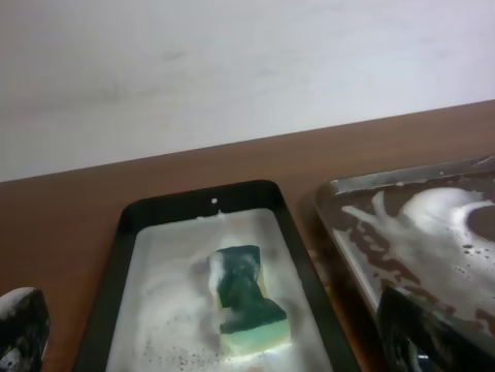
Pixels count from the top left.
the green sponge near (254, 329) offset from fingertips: 2.9 cm to the right, 13.0 cm down, 10.4 cm forward
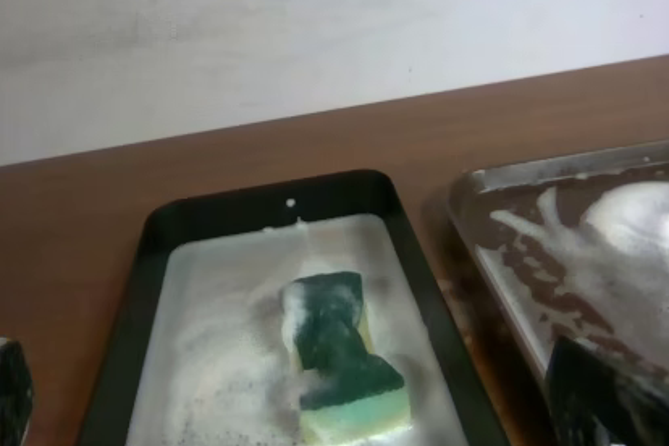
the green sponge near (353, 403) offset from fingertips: 2.9 cm to the right, 13.0 cm down, 10.4 cm forward
